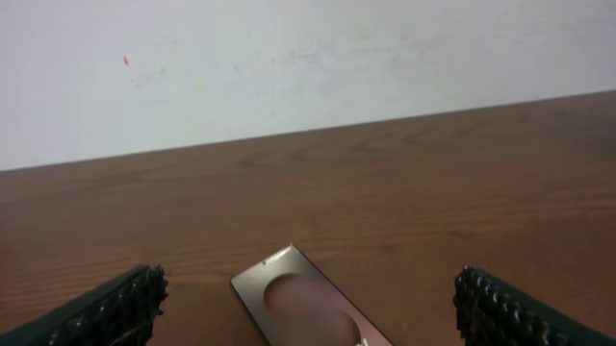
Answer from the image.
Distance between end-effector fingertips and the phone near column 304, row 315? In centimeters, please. 19.6 centimeters
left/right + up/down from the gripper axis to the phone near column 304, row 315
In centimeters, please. left 0.5 centimeters; down 15.7 centimeters
